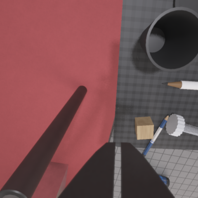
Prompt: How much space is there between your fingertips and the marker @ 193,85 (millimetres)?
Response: The marker @ 193,85 is located 264 millimetres from the end effector's fingertips.

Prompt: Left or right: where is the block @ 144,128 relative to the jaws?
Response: Relative to my fingers, the block @ 144,128 is on my right.

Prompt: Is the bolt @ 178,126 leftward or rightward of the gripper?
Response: For alignment with the bolt @ 178,126, the direction of travel is right.

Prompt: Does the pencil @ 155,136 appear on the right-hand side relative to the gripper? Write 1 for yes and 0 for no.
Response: 1

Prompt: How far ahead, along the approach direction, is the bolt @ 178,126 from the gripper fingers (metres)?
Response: The forward distance from the fingertips along the tool axis to the bolt @ 178,126 is 0.186 metres.

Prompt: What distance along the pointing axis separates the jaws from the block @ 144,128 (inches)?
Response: The gripper's remaining advance to be level with the block @ 144,128 is 7.5 inches.

